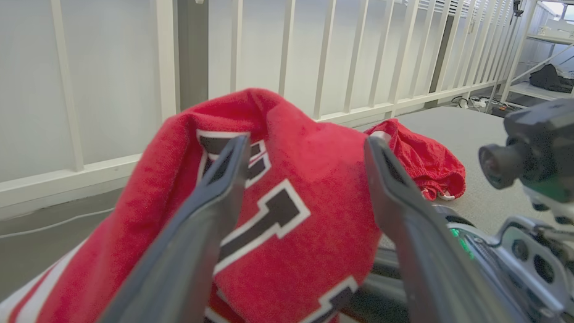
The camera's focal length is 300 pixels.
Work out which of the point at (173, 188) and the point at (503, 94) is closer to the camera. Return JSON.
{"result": "point at (173, 188)"}
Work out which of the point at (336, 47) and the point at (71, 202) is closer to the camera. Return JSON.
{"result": "point at (71, 202)"}
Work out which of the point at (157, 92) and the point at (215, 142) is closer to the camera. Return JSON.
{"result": "point at (215, 142)"}
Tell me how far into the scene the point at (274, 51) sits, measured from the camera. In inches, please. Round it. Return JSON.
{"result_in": 44}
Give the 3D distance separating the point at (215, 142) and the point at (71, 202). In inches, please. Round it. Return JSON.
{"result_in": 38}
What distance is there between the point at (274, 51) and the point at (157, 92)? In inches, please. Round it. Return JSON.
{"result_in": 21}
